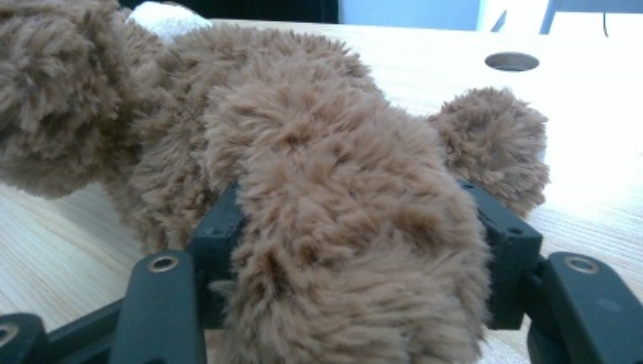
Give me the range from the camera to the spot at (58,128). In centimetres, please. 11.5
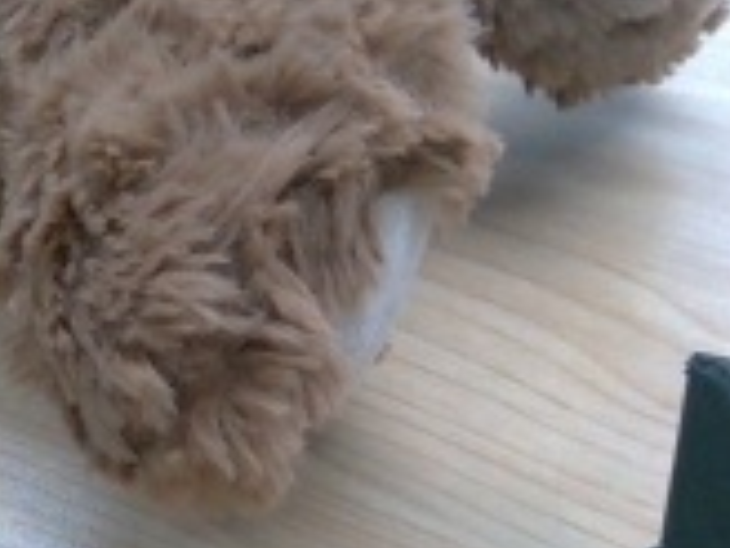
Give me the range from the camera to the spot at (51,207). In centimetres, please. 11.3
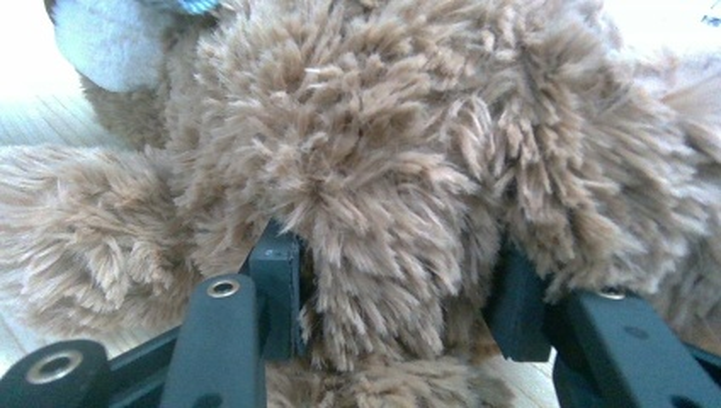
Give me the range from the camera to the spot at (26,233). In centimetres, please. 10.2
